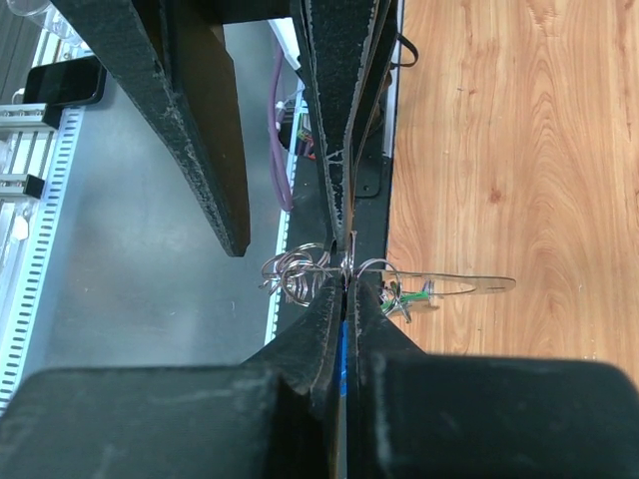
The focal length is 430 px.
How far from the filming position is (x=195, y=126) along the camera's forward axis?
0.11 m

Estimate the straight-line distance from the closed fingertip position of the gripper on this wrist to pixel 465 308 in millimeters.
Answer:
334

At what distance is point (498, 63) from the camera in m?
0.49

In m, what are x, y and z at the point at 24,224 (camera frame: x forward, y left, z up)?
(0.638, 0.424, 0.023)

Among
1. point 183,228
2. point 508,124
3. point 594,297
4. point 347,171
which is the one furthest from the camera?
point 183,228

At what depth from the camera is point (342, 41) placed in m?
0.09

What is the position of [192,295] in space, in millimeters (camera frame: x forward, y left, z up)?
(535, 155, -69)

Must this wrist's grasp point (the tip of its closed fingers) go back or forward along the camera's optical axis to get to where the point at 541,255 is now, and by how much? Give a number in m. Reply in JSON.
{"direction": "forward", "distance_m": 0.282}

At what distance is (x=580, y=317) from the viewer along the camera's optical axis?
0.41 m

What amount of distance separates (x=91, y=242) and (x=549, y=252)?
573 millimetres

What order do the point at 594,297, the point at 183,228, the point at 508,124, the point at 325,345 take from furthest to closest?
the point at 183,228
the point at 508,124
the point at 594,297
the point at 325,345

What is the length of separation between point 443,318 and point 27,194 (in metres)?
0.59

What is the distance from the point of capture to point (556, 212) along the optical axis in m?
0.44

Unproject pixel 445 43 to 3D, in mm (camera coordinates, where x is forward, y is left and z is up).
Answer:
(516, -156, 242)

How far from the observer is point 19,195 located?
625 millimetres

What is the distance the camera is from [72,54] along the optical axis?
688 mm

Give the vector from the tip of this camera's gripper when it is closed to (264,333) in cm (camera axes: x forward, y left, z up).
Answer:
(34.7, 6.6, -9.1)

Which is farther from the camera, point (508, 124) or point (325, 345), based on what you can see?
point (508, 124)

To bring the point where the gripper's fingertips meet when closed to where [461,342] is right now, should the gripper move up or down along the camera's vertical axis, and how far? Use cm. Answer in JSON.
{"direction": "down", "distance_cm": 9.0}

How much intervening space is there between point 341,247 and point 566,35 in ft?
1.65

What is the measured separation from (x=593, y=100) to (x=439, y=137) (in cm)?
17.0

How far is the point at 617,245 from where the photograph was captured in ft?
1.35

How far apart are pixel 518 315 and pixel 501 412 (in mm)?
443

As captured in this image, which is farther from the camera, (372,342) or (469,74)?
(469,74)

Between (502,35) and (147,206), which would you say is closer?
(502,35)

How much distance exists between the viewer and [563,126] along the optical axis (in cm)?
45.3

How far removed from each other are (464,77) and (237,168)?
1.468ft
